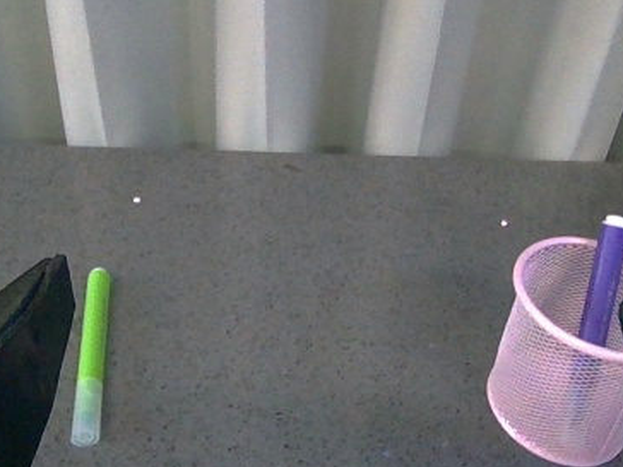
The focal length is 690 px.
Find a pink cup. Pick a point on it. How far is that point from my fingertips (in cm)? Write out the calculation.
Where the fingertips would meet: at (339, 287), depth ≈ 10.2 cm
Pink cup: at (570, 407), depth ≈ 36.0 cm
Forward = object depth − fingertip depth = 36.0 − 10.2 = 25.8 cm
Right of the fingertips ≈ 14.6 cm
Down from the fingertips ≈ 11.9 cm
Distance = √(forward² + right² + down²) = √(25.8² + 14.6² + 11.9²) = 31.9 cm
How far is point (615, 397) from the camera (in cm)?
35.0
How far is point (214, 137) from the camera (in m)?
0.696
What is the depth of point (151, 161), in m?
0.636
